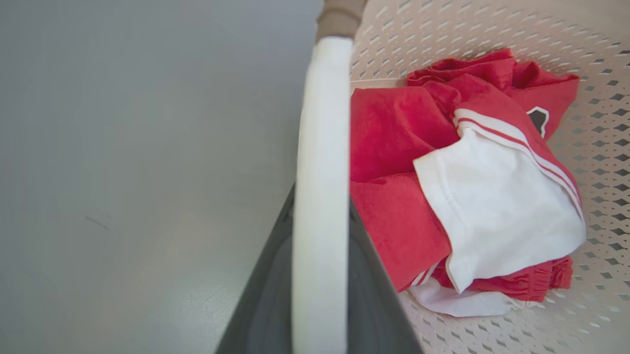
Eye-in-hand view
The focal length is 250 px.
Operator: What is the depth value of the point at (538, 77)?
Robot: 18.1 centimeters
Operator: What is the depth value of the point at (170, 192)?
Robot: 18.1 centimeters
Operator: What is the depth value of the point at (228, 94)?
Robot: 18.7 centimeters
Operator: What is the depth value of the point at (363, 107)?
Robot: 15.9 centimeters
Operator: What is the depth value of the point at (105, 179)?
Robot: 16.8 centimeters
